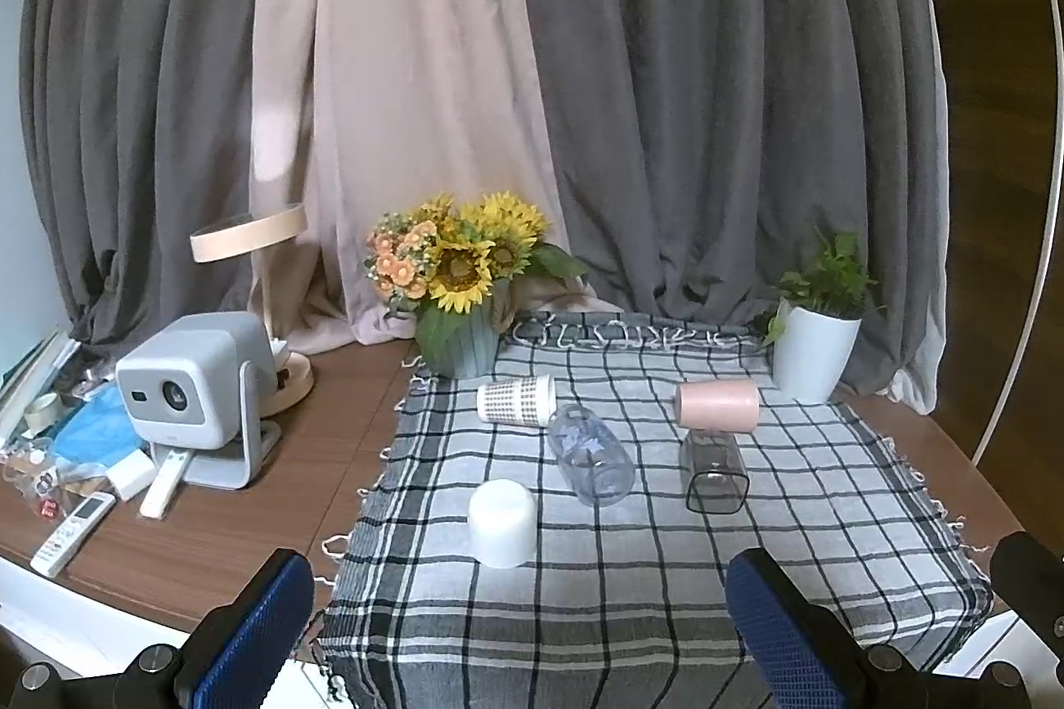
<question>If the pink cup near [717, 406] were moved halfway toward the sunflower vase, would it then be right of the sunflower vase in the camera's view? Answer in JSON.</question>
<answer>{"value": "yes"}</answer>
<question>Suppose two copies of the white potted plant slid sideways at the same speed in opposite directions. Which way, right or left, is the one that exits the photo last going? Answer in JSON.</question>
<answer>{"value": "left"}</answer>
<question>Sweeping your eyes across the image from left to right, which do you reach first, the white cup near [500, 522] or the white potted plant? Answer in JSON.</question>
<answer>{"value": "the white cup"}</answer>
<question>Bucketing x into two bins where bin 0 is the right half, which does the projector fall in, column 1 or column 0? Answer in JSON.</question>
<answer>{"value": "column 1"}</answer>
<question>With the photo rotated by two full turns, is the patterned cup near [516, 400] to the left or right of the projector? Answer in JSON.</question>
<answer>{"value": "right"}</answer>
